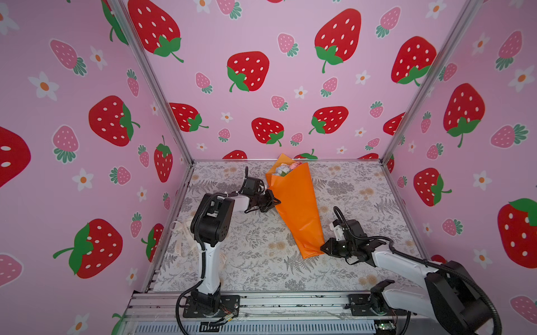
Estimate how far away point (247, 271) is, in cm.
83.8
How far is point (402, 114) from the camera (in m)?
1.042
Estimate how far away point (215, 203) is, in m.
0.630
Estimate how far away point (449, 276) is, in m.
0.474
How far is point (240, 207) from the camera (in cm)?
74.3
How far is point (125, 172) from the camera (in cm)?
74.8
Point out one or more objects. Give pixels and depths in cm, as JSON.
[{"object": "aluminium front rail frame", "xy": [151, 312], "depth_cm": 75.0}]
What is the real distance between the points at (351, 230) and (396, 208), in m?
0.477
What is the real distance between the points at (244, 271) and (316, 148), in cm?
77.3
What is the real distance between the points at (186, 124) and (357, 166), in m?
0.993
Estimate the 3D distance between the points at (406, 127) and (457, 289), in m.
0.836
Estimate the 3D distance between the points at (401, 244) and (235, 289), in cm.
73.9
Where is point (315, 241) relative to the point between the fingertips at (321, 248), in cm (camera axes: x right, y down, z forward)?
-2.1, -2.7, 2.3
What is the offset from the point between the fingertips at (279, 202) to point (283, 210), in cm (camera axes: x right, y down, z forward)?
1.8, 3.4, -3.9
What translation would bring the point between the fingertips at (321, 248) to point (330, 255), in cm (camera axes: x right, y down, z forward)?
1.2, -0.9, -9.8
